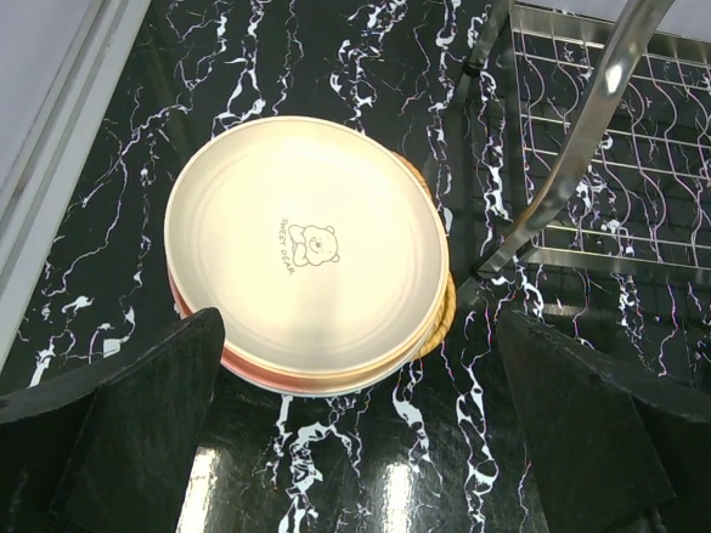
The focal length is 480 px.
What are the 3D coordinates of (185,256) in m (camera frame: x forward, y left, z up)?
(0.305, 0.108, 0.006)

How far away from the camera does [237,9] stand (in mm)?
534

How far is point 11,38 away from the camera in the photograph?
446 millimetres

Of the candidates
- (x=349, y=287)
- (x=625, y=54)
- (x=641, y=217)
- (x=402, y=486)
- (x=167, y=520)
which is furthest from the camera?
(x=641, y=217)

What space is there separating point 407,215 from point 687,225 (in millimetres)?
343

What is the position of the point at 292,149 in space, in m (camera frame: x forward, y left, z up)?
(0.365, 0.048, 0.090)

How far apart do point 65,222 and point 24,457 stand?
16.33 inches

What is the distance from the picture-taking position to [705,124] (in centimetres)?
55.8

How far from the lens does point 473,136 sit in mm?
507

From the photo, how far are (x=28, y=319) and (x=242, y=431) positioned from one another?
194 millimetres

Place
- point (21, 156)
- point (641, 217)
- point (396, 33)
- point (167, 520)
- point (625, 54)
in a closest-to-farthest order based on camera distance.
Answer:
point (167, 520) < point (625, 54) < point (21, 156) < point (641, 217) < point (396, 33)

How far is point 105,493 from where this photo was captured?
8.3 cm

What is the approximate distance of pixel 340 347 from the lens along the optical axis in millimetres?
325

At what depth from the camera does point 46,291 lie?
1.288 ft

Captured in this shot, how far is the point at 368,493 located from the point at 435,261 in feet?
0.61

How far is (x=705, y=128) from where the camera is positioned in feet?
1.82

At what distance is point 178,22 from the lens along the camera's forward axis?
0.52 meters

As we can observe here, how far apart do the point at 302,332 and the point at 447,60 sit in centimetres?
38.8

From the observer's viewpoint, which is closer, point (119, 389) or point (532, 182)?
point (119, 389)

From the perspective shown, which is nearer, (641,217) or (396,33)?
(641,217)

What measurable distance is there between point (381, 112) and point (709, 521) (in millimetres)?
485

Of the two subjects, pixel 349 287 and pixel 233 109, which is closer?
pixel 349 287

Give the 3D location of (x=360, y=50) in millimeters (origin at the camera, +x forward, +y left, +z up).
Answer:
(534, -6, 246)
